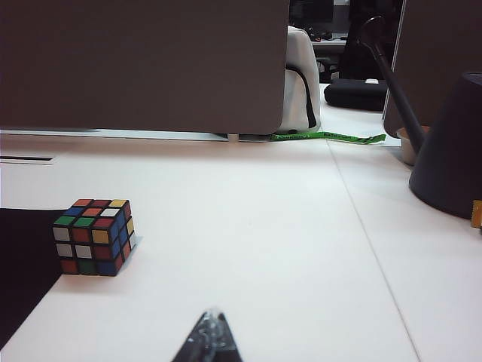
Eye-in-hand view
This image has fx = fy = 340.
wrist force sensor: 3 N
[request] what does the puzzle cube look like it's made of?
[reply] plastic
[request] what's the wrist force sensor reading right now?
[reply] the wrist force sensor reads 3 N.
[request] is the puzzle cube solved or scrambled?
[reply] scrambled
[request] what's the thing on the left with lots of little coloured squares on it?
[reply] a rubik's cube
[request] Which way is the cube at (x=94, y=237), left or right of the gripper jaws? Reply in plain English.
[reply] Relative to my fingers, the cube at (x=94, y=237) is on my left.
